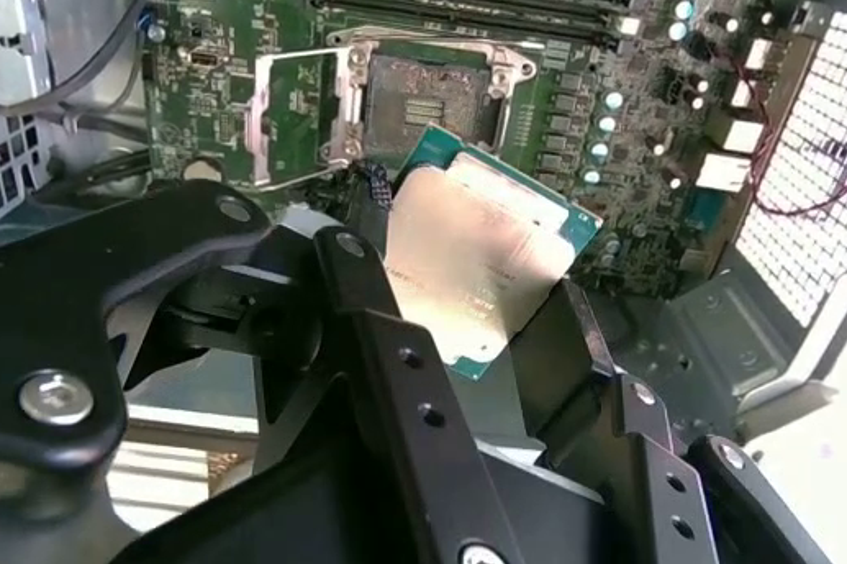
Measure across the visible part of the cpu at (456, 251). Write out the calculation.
True size ≈ 4.3 cm
Edges: (389, 211), (541, 302)
Size in pixels = sqrt((541 - 389)^2 + (302 - 211)^2) = 177 px
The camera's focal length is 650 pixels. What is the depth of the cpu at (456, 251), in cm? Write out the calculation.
Depth = focal length * true size / size in pixels = 650 * 4.3 / 177 = 15.8 cm
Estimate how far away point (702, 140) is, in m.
0.330
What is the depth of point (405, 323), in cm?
9.7
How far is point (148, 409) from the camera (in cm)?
24.4
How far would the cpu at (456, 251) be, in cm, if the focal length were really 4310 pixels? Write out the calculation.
Depth = focal length * true size / size in pixels = 4310 * 4.3 / 177 = 104.7 cm
